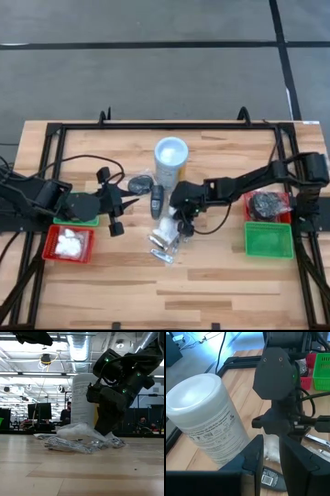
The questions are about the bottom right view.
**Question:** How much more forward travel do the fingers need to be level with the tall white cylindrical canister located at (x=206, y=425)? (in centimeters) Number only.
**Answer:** 11.5

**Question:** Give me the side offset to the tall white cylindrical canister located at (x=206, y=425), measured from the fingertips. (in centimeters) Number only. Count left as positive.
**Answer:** 9.4

